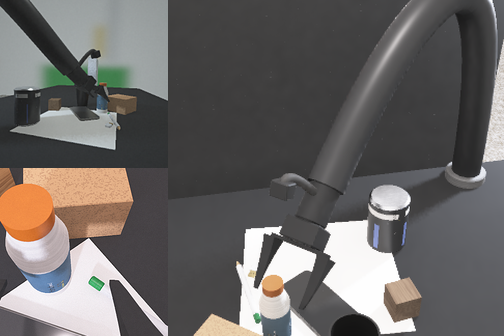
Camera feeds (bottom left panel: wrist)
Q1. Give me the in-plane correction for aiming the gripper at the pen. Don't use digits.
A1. right by nine centimetres / down by five centimetres

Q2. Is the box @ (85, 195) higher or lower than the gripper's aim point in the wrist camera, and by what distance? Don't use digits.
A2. up by five centimetres

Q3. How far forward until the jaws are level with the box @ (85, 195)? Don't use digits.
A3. six centimetres

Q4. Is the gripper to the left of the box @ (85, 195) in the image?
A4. yes

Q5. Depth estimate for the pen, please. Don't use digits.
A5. nineteen centimetres

